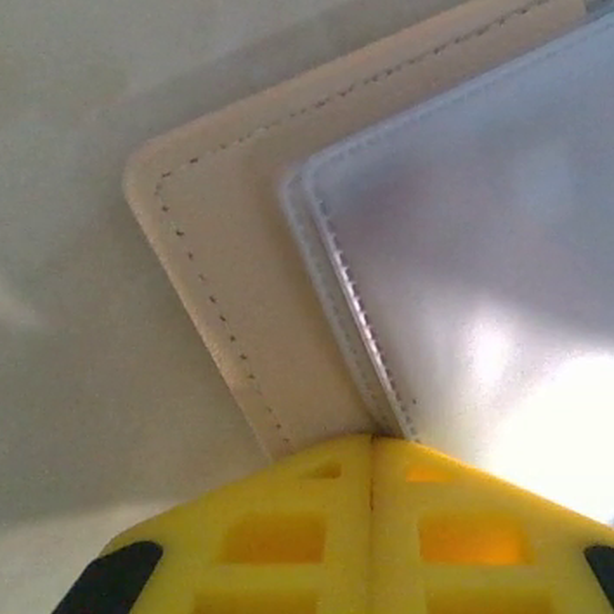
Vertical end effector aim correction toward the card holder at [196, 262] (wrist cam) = up
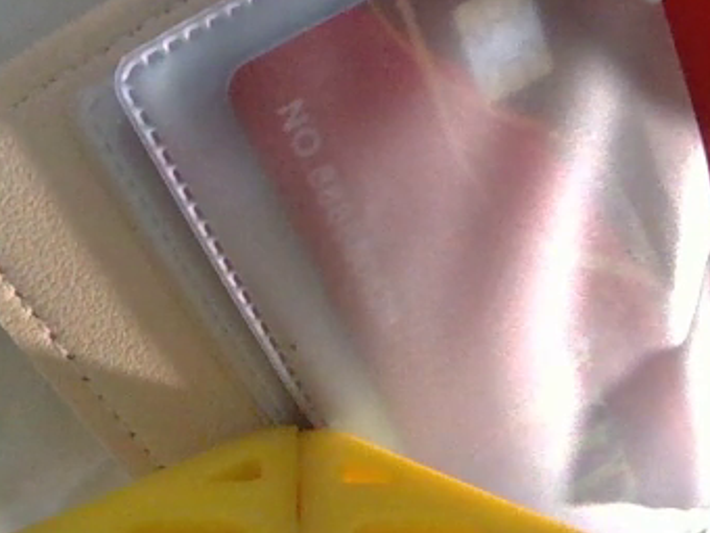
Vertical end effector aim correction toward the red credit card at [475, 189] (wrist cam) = up
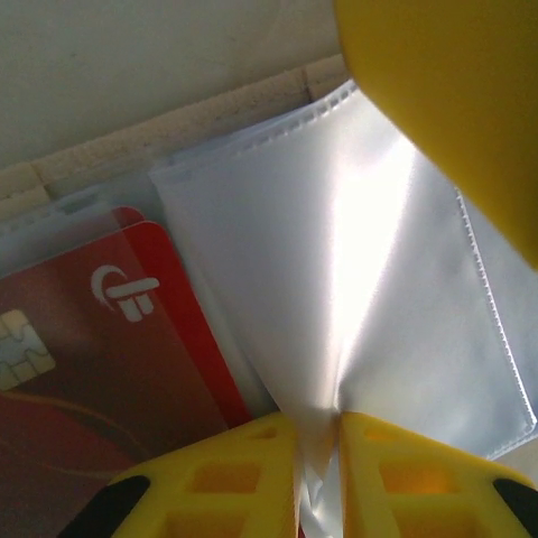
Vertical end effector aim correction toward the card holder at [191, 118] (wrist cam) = up
